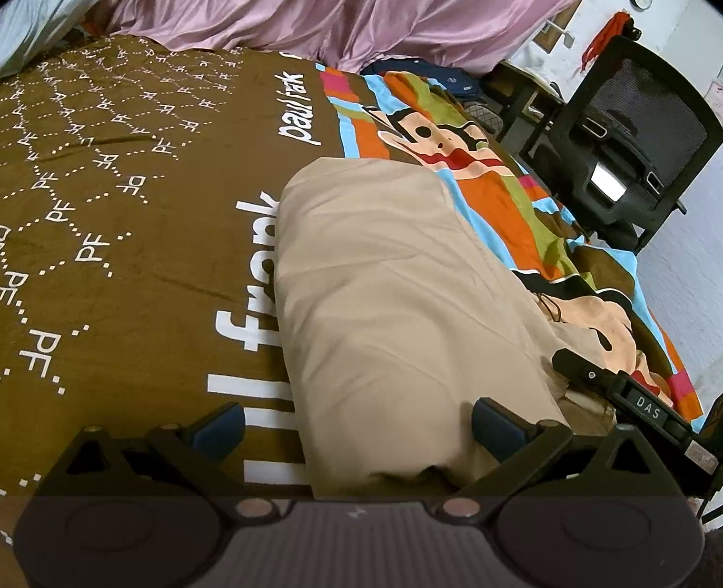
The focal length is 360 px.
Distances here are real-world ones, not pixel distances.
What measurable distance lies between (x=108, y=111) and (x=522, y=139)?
1221 mm

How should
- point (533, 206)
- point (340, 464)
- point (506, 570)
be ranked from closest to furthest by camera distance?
point (506, 570)
point (340, 464)
point (533, 206)

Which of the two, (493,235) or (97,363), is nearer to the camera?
(97,363)

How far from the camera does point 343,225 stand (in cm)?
22.0

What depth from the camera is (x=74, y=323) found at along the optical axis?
6.42 inches

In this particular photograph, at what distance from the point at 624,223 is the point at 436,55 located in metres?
0.961

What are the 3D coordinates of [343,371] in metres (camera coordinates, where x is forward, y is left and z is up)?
(0.147, 0.007, -0.033)

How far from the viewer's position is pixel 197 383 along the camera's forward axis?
0.176 m

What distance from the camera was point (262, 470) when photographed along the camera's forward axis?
148mm

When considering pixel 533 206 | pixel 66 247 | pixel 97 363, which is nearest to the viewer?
pixel 97 363

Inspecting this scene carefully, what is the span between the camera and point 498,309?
0.659 feet

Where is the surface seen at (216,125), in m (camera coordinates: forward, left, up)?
(0.432, 0.203, 0.243)

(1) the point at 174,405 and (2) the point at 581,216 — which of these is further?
(2) the point at 581,216

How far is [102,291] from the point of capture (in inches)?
7.40

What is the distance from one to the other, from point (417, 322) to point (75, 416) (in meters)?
0.186

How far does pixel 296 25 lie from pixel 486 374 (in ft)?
4.107

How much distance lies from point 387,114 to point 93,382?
82.3 centimetres

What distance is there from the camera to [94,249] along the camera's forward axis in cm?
20.7

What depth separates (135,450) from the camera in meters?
0.075

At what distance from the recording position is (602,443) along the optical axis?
0.073 meters

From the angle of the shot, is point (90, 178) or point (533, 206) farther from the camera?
point (533, 206)

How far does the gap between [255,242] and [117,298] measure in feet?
0.404

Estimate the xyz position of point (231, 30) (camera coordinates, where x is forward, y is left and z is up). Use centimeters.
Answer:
(70.6, 34.3, 72.0)
